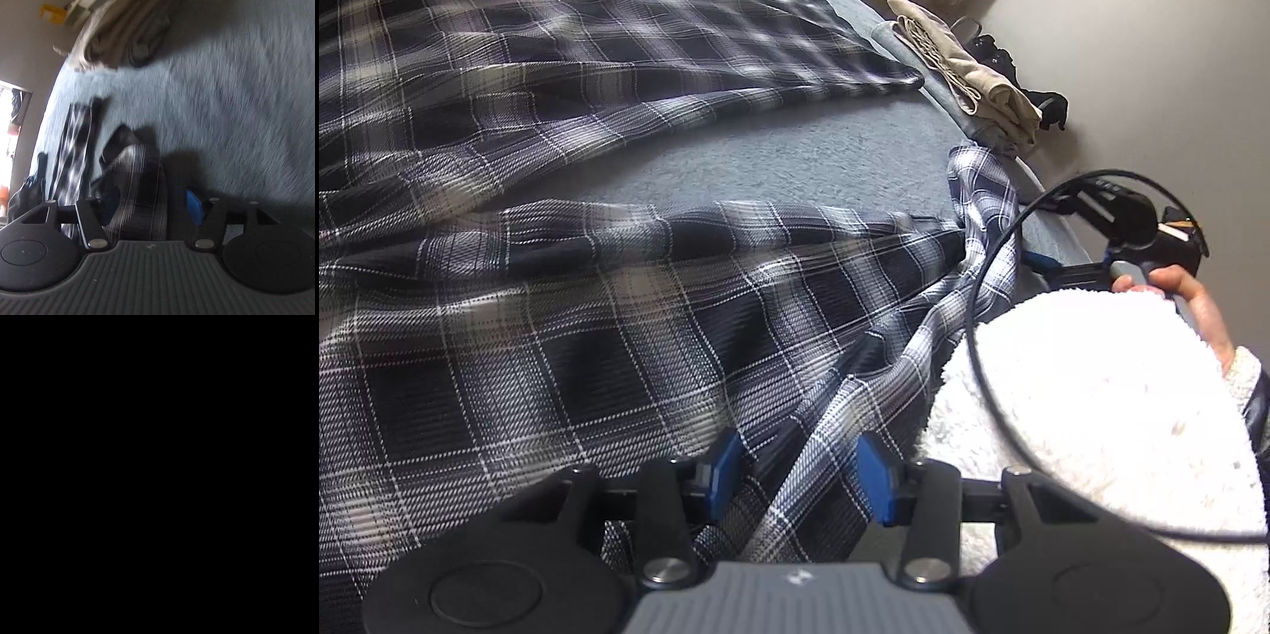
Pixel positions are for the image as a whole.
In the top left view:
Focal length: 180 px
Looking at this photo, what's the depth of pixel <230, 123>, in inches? It's 5.5 in away.
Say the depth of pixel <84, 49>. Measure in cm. Roughly 19.6 cm from the viewpoint.
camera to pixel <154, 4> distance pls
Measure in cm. Roughly 18.5 cm.
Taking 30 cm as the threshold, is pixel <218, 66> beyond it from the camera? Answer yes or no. no
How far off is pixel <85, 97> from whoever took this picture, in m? The depth is 0.381 m.
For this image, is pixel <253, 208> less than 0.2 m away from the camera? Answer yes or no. yes
